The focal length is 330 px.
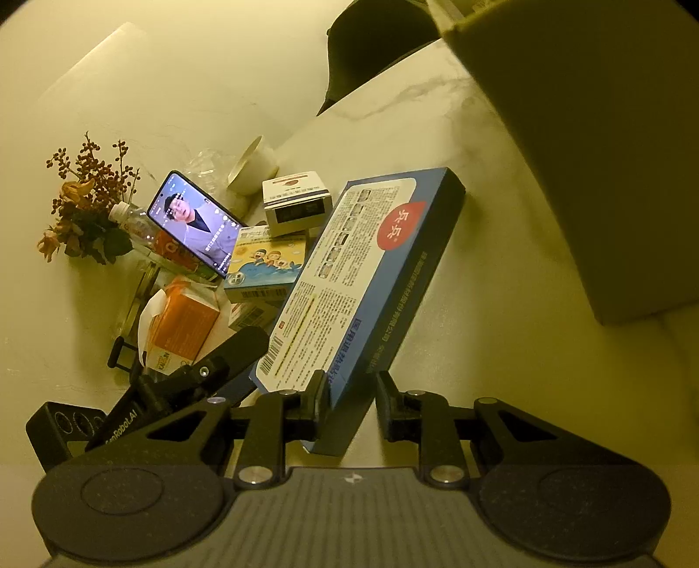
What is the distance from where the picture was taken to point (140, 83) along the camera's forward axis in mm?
580

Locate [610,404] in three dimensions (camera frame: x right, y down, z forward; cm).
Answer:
(9.5, 3.8, 8.8)

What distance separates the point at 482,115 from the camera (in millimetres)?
205

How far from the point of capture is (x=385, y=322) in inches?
6.58

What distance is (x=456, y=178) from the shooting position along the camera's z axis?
0.180 metres

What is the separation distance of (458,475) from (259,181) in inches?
21.62

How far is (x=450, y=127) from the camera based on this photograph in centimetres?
22.8

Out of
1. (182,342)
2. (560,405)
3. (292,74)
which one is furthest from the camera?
(292,74)

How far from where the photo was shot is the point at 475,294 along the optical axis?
0.156 m

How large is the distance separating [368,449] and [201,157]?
57.3 centimetres

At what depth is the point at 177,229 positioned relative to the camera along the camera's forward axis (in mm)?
378

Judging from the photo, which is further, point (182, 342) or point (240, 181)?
point (240, 181)

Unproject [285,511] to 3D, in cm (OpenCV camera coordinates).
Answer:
(-1.1, 3.6, 4.7)

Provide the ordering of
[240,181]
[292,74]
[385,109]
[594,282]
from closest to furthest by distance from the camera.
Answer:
1. [594,282]
2. [385,109]
3. [240,181]
4. [292,74]

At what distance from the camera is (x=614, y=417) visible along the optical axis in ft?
0.278

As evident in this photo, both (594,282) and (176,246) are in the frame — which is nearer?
(594,282)

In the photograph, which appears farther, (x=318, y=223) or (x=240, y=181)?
(x=240, y=181)

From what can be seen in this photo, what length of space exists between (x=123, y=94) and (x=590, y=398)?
100.3 centimetres

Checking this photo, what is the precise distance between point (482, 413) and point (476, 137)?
19.8 cm

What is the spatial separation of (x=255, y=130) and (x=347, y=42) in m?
0.481

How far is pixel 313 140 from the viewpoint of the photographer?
47.0 centimetres

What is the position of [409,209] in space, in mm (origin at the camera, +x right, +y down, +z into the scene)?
(32, -53, 178)

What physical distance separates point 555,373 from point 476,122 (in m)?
0.191
